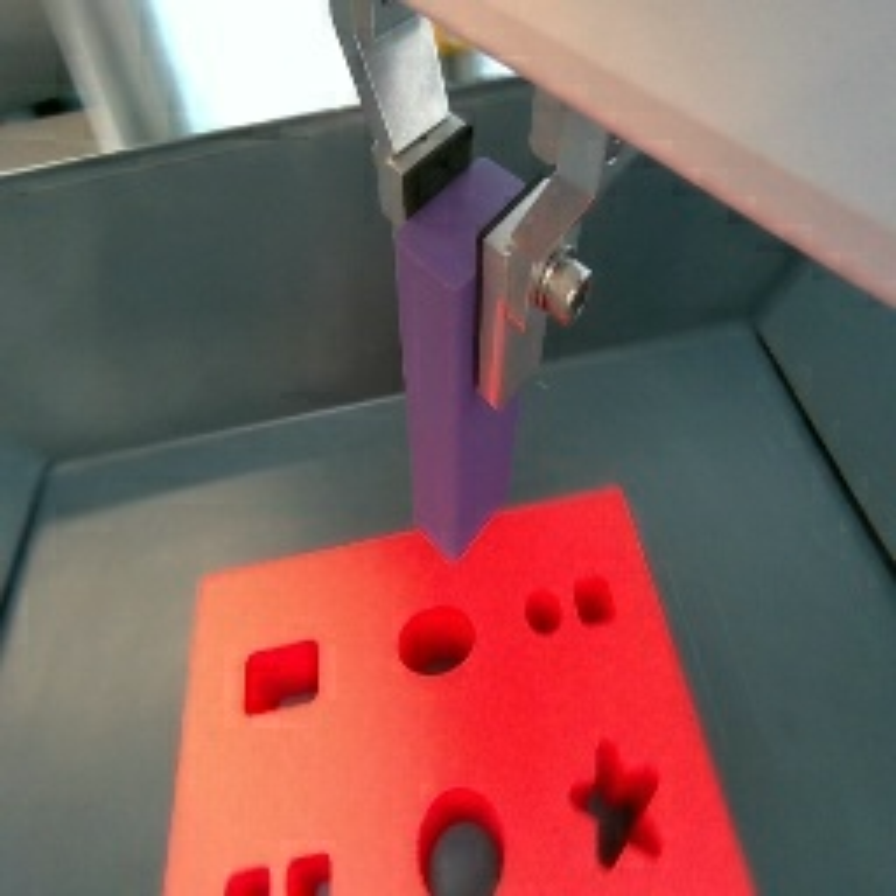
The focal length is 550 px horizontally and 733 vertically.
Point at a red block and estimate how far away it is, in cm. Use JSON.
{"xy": [351, 705], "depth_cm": 25.0}
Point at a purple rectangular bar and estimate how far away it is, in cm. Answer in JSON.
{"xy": [463, 449], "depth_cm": 16.1}
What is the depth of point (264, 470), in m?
0.380
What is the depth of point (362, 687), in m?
0.253
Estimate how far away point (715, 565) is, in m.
0.323
